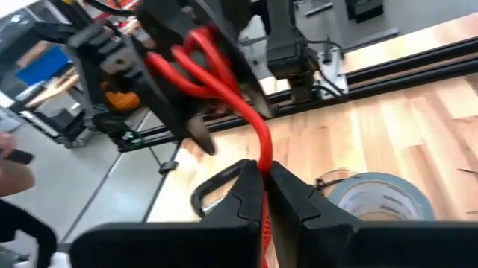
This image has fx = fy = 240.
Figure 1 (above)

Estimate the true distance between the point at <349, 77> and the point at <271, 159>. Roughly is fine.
Somewhere around 19 in.
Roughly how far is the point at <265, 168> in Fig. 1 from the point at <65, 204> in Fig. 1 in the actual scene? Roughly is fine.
Estimated: 116 in.
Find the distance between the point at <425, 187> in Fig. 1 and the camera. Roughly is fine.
I'd say 13 in.
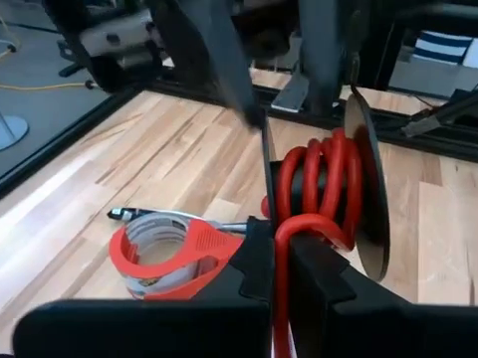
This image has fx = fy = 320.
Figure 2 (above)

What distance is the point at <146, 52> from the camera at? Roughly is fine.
Around 7 in.
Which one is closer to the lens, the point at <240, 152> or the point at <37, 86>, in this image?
The point at <240, 152> is nearer the lens.
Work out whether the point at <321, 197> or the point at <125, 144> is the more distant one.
The point at <125, 144>, I'd say.
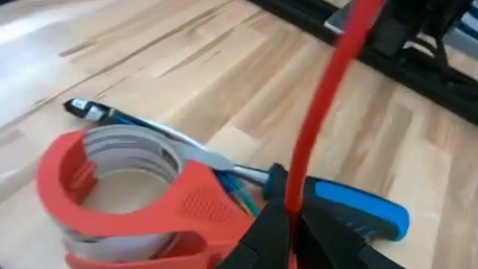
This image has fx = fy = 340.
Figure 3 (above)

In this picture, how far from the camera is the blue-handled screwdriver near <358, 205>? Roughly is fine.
I'd estimate 10 in.
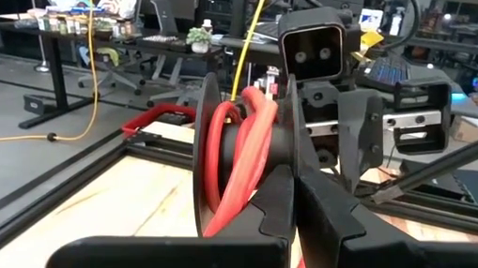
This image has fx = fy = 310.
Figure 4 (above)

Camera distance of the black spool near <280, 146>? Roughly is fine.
It's about 4 in away.
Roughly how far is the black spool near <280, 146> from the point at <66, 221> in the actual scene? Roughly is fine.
Approximately 19 in.
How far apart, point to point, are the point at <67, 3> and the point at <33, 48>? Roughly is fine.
It comes to 96 in.
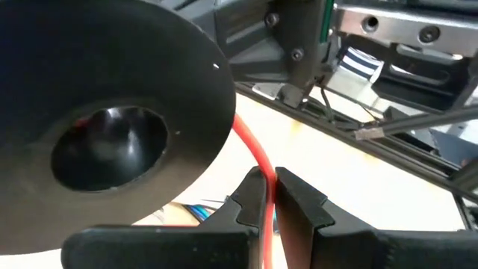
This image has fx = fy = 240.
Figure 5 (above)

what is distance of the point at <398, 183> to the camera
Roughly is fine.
The point at <398, 183> sits about 17 in away.
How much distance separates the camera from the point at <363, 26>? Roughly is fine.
Its depth is about 4 in.
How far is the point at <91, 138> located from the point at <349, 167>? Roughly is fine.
That's roughly 17 in.
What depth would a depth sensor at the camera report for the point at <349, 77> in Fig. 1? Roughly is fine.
20 in from the camera.
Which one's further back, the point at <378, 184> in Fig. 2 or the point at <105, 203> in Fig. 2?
The point at <105, 203> in Fig. 2.
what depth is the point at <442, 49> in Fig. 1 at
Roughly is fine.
I'd say 18 in.
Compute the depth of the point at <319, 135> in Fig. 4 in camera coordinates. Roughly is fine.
Approximately 9 in.
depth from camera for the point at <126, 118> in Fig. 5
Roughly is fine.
Roughly 3 in.
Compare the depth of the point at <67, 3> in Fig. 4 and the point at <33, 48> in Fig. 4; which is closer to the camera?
That's the point at <67, 3> in Fig. 4.
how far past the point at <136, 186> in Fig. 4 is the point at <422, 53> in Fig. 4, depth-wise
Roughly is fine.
Roughly 100 in farther from the camera.
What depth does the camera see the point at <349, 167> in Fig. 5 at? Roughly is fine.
The camera is 17 in from the point at <349, 167> in Fig. 5.
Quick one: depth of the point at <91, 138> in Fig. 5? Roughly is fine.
Its depth is about 3 in.
